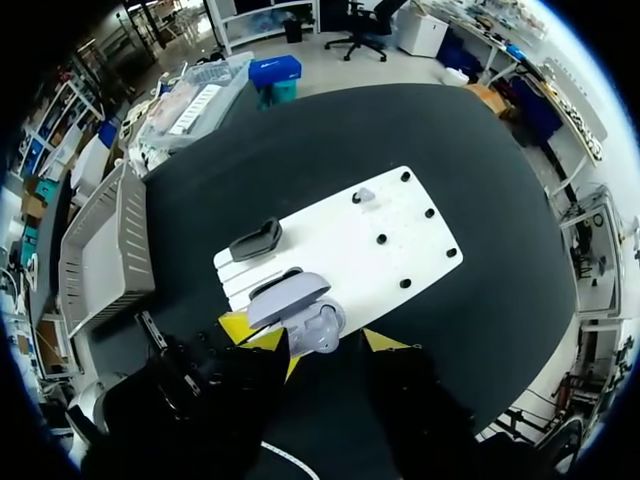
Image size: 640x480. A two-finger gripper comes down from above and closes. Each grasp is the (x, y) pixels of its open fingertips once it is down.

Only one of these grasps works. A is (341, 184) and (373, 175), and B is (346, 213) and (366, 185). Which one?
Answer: B

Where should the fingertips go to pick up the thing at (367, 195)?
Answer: [[345, 205], [378, 194]]

